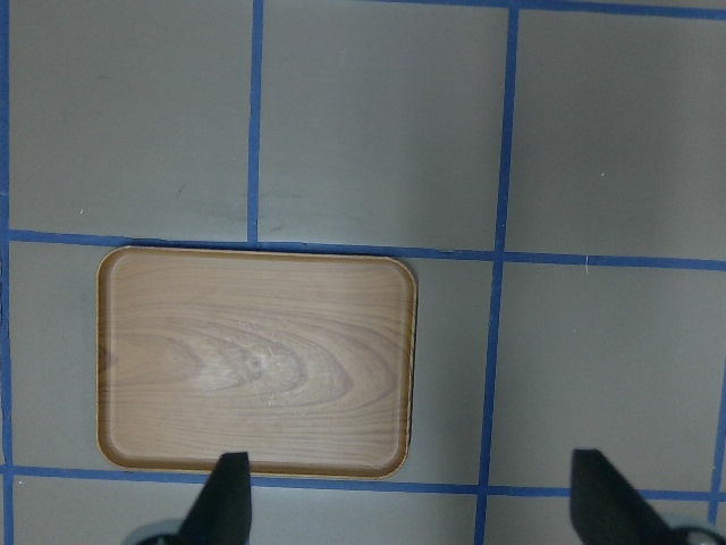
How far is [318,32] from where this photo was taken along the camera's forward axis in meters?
0.502

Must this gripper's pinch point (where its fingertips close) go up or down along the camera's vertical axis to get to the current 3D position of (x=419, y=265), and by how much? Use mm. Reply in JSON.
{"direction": "up", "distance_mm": 65}

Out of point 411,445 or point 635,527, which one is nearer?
point 635,527

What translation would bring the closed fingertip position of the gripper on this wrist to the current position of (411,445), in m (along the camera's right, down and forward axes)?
(0.032, 0.119, 0.376)

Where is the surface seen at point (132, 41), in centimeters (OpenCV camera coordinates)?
(-22.6, -22.0, 50.0)

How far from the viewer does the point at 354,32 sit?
0.502m

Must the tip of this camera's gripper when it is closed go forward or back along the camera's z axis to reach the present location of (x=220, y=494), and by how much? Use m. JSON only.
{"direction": "back", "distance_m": 0.037}

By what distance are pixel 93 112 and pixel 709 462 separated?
0.713m

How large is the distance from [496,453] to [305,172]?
34.4 centimetres

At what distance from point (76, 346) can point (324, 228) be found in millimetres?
276

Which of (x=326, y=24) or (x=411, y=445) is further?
(x=411, y=445)

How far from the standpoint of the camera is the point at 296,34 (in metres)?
0.502

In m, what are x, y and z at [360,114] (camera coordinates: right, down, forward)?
(-0.008, -0.153, 0.509)

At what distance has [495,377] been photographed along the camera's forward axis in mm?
532

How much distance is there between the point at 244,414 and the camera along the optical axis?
531 mm

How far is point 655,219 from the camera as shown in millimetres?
519

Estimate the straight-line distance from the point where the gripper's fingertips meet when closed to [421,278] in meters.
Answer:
0.368

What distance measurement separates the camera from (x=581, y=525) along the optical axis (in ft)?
0.461

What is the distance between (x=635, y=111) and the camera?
20.10 inches

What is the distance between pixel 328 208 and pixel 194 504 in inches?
16.25

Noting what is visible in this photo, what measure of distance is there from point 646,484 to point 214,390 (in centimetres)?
45.4

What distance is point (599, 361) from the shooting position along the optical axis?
531 mm

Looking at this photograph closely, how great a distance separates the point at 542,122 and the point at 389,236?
186 mm

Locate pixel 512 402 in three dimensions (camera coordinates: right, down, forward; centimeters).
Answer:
(14.7, 13.3, 53.4)

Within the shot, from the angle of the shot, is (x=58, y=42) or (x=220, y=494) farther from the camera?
(x=58, y=42)
